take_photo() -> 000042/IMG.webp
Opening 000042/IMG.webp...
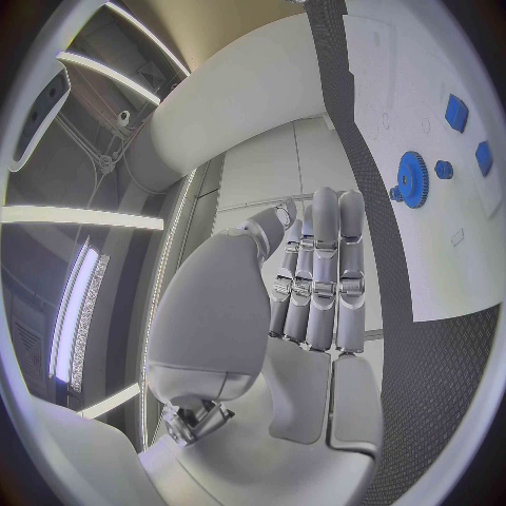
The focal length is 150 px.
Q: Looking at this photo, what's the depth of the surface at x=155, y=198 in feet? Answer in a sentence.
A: That's 5.1ft.
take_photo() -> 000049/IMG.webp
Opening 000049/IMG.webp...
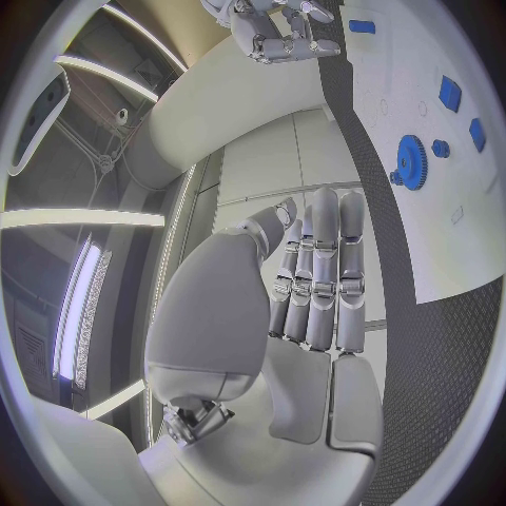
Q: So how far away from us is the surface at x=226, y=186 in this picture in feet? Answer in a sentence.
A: The depth is 4.6ft.
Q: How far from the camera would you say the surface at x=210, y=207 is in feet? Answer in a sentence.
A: It's 5.0ft away.
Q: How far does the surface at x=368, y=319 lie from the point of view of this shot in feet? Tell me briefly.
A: About 2.3ft from the camera.
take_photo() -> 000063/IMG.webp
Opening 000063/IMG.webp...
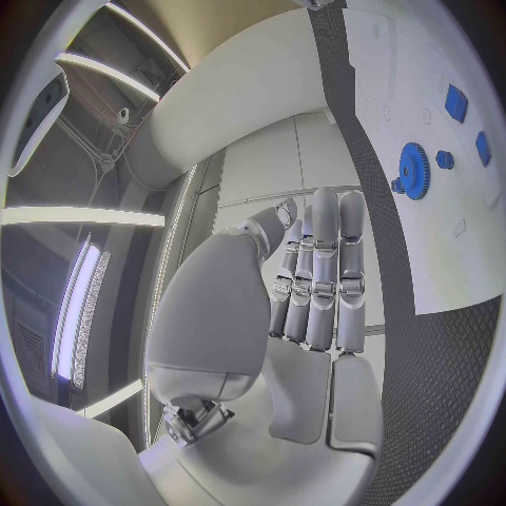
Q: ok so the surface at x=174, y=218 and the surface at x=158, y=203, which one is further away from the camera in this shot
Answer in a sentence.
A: That's the surface at x=158, y=203.
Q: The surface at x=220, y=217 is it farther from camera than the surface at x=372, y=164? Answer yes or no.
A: Yes.
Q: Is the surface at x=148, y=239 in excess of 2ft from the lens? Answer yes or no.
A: Yes.
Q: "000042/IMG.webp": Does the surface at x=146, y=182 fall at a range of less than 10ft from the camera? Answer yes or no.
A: Yes.
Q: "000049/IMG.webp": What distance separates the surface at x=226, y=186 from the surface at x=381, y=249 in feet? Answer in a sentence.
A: That's roughly 4.5ft.
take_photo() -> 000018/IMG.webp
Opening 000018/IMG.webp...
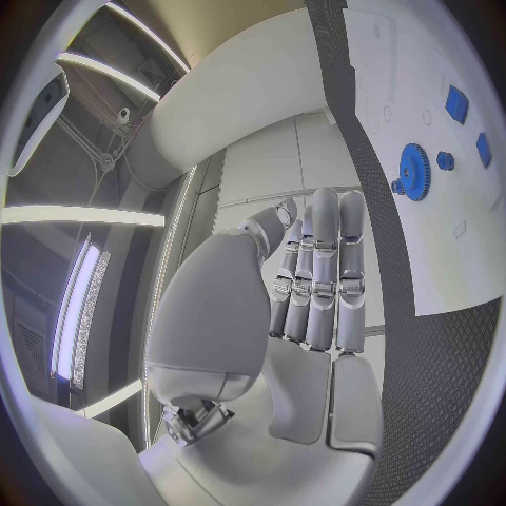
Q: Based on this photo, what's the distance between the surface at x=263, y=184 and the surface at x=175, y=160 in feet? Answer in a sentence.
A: I get 3.1ft.
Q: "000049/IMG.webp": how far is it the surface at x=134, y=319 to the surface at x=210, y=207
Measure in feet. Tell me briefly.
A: About 4.2ft.
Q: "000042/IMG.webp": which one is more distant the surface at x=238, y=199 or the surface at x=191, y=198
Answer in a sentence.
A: The surface at x=191, y=198 is farther.
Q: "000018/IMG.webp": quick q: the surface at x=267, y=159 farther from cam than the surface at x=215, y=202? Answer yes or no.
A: No.
